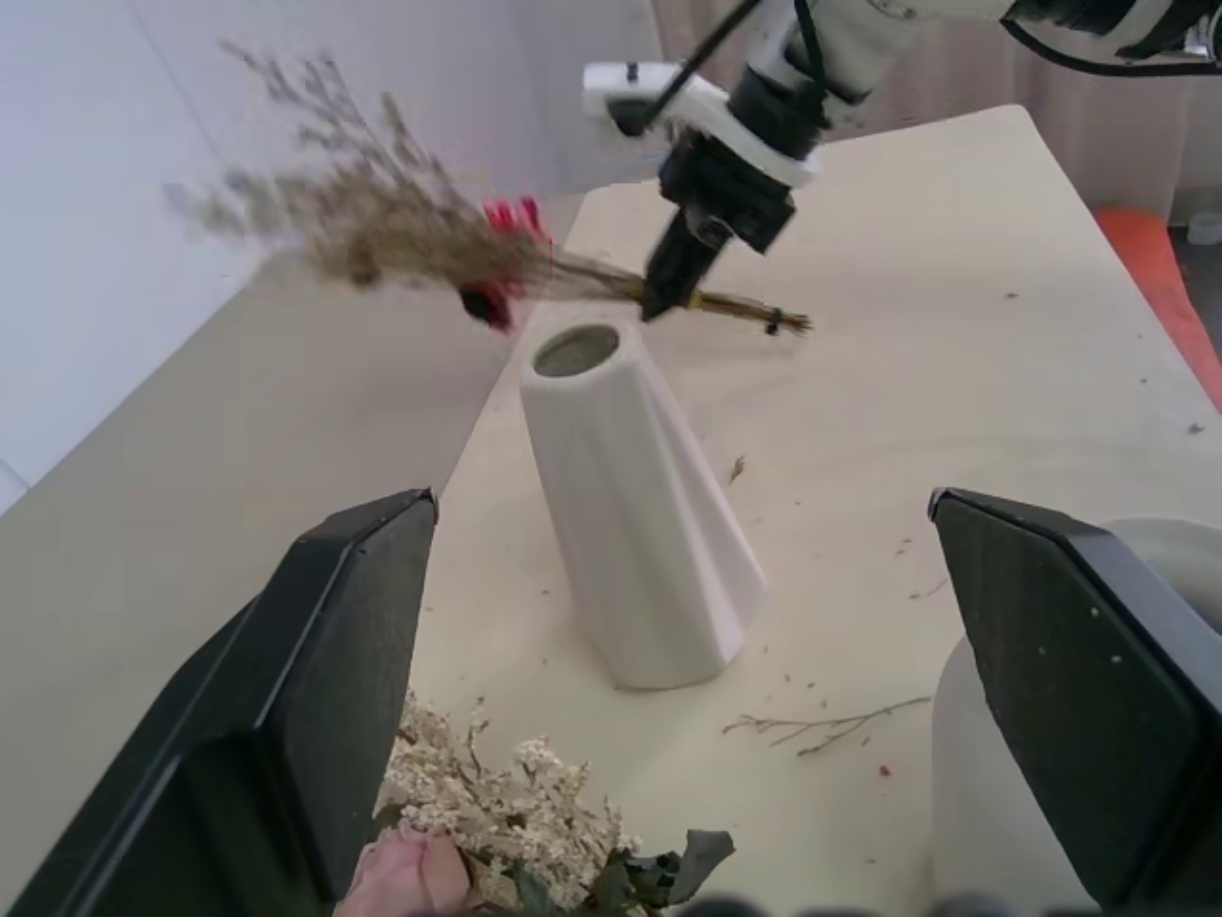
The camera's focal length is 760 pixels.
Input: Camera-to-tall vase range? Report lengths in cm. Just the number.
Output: 25.8
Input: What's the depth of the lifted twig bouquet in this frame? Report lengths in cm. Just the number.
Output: 34.7
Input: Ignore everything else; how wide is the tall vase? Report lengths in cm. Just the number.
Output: 6.1
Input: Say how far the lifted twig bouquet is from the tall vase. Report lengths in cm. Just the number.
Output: 19.9
